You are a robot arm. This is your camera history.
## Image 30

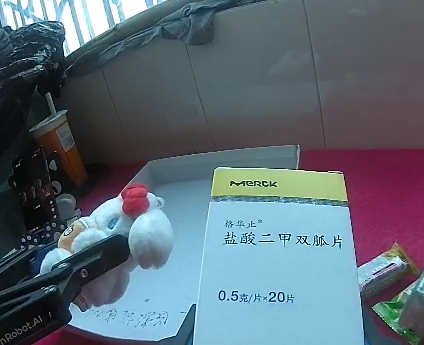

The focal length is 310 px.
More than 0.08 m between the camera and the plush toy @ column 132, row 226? Yes.
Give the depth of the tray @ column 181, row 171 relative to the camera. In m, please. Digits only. 0.510
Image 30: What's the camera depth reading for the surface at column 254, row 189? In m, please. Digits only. 0.123
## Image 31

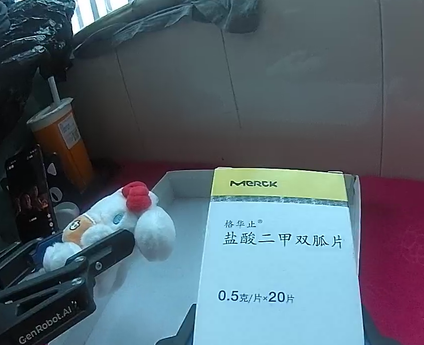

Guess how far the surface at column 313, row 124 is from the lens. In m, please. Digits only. 0.394
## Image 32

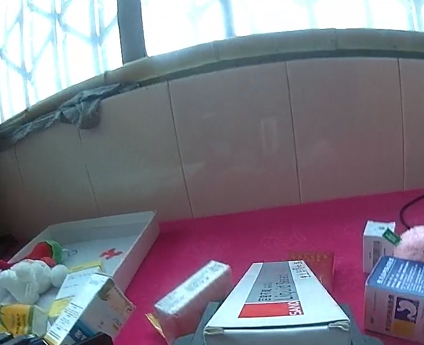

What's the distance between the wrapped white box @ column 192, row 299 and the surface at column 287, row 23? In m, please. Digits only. 0.669
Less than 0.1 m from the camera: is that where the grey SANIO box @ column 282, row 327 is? Yes.
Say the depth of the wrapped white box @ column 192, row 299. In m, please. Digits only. 0.231
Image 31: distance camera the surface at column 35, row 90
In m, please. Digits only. 0.525
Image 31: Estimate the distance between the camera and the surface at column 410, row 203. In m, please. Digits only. 0.316
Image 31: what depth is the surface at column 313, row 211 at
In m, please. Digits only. 0.112
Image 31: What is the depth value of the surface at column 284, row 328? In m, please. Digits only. 0.084
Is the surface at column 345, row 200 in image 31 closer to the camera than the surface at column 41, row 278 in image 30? Yes.
